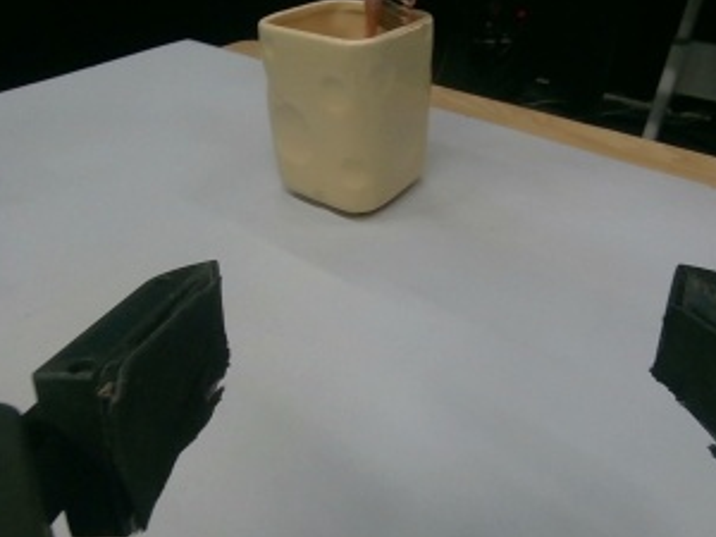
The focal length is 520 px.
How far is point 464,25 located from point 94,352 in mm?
1715

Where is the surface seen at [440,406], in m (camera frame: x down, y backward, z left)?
(0.059, -0.222, -0.036)

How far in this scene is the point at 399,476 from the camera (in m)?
0.198

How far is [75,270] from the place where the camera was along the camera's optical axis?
0.993 ft

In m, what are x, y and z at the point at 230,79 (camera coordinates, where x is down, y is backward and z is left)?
(-0.194, -0.539, 0.131)

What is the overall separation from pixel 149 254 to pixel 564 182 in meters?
0.279

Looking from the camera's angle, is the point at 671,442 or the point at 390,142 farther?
the point at 390,142

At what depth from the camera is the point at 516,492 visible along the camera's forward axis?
0.191 m

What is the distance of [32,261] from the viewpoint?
1.024 ft

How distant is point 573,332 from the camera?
250 mm

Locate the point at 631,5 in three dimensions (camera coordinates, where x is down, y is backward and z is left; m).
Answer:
(-0.737, -1.393, -0.767)

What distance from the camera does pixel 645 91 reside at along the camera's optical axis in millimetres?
1494

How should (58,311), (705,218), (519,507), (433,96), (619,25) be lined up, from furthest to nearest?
(619,25)
(433,96)
(705,218)
(58,311)
(519,507)

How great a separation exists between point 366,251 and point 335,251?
0.72 inches

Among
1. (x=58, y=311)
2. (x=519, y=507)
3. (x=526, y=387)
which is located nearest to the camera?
(x=519, y=507)

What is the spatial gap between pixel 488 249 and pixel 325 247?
0.317ft

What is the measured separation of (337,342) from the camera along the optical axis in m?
0.253

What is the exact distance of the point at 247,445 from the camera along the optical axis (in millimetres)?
212

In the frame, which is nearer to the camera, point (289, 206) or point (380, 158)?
point (380, 158)

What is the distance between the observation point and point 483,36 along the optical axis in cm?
167.0

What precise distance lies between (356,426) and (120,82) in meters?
0.479

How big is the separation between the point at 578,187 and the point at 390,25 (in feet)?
0.562

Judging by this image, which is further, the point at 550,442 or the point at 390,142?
the point at 390,142
